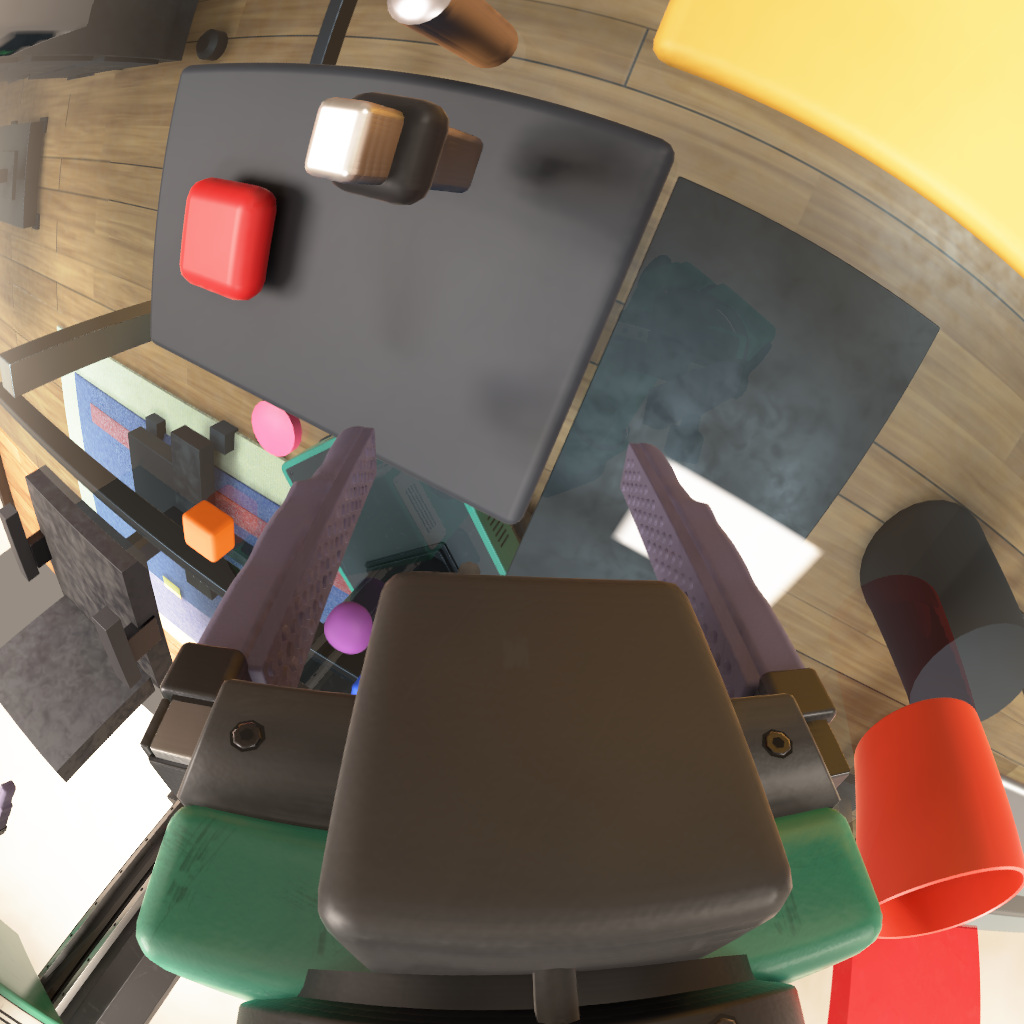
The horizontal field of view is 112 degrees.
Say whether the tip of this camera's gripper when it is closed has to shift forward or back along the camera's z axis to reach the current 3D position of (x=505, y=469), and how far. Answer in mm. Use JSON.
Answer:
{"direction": "forward", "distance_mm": 36}

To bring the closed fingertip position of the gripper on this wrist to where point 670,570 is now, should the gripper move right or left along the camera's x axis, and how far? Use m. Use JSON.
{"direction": "right", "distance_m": 0.042}

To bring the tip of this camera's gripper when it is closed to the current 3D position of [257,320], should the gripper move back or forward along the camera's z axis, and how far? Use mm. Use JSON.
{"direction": "forward", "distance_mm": 41}

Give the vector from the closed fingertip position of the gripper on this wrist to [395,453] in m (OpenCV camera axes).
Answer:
(-0.046, -0.007, 0.050)

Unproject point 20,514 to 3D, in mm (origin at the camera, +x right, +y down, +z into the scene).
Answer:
(-3793, 19, 2779)

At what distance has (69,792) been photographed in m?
2.59

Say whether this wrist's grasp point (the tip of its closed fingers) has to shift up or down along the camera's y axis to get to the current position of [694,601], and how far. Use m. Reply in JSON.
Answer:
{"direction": "down", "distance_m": 0.037}

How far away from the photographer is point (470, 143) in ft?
0.38

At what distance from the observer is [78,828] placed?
2.43 meters

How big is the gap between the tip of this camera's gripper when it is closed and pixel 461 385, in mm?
42

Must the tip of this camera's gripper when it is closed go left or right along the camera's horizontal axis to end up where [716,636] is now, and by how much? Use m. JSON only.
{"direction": "right", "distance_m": 0.043}

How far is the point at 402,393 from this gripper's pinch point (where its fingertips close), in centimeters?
6.1

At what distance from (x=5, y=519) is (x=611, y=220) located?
5.514 ft

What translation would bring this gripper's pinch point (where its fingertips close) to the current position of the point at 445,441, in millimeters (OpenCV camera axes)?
(-23, -10, 39)

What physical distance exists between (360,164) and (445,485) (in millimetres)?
145

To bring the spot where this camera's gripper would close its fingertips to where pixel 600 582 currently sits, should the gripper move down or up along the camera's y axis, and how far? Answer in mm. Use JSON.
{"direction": "down", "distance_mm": 25}

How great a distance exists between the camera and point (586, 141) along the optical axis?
134 millimetres

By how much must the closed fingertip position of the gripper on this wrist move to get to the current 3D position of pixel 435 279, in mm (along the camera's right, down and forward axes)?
(-24, -66, 7)

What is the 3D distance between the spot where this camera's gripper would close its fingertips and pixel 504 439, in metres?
0.03

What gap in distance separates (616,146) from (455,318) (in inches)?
3.26
